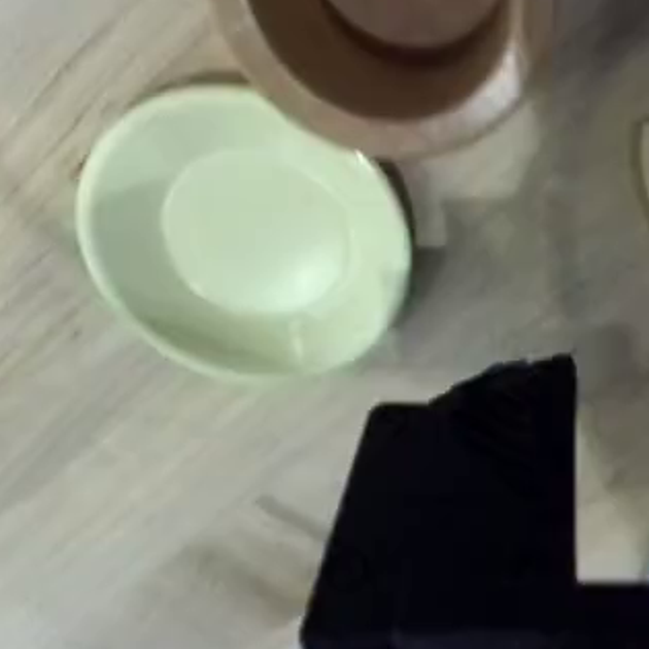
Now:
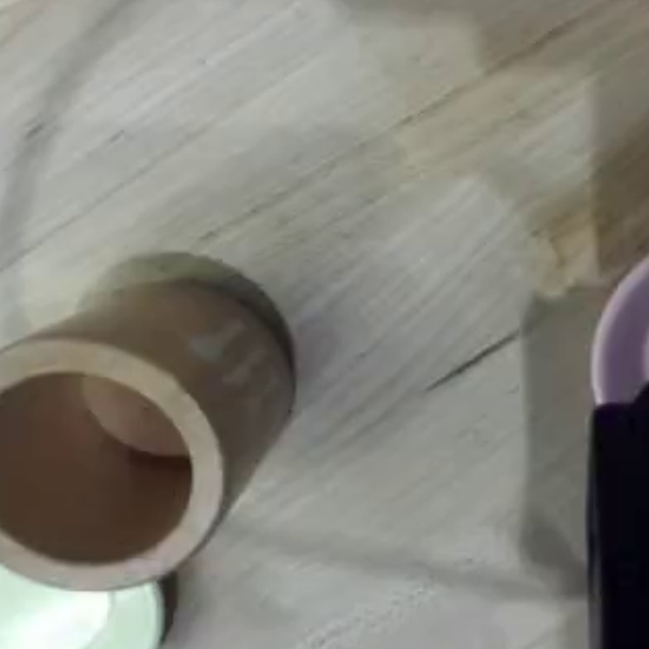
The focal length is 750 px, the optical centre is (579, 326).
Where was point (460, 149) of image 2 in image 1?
out of view
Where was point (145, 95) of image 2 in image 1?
out of view
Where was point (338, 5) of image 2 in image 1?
out of view
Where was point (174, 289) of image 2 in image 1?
out of view
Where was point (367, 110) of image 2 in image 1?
out of view
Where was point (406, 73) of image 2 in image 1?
out of view
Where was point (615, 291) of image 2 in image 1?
out of view
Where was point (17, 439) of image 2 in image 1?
out of view
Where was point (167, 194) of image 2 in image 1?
out of view
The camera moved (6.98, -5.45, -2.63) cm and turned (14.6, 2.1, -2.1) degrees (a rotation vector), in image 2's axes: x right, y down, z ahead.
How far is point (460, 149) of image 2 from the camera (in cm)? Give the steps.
Same point in image 1: out of view, so can't triangulate
Depth ≈ 20.6 cm
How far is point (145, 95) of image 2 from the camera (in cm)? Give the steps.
Same point in image 1: out of view, so can't triangulate
Depth ≈ 19.3 cm
